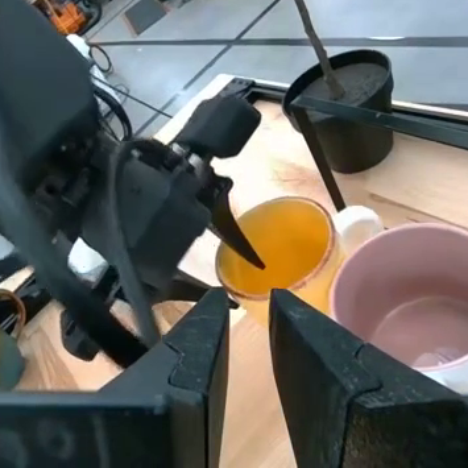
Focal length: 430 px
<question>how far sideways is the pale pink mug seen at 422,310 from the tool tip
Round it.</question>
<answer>14 centimetres right</answer>
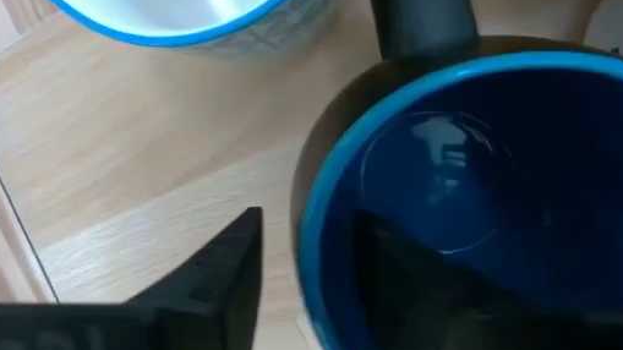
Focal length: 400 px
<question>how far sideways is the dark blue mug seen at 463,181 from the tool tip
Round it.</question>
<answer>6 centimetres right</answer>
